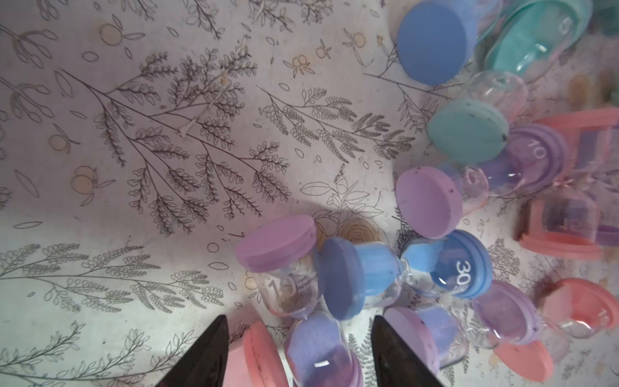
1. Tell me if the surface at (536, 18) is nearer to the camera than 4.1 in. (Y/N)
N
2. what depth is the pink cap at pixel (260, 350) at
4.6 in
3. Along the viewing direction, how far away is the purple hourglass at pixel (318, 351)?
4.6 in
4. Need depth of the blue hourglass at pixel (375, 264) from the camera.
4.7 in
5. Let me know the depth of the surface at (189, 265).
4.9 in
